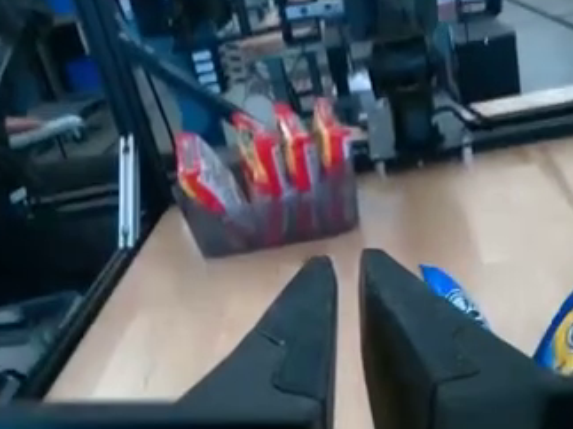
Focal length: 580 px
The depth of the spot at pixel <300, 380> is 6.3cm.
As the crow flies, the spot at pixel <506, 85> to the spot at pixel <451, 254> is 231.8cm.
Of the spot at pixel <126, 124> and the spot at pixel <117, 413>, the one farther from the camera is the spot at pixel <126, 124>.
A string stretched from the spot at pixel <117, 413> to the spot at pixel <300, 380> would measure 3.0cm.
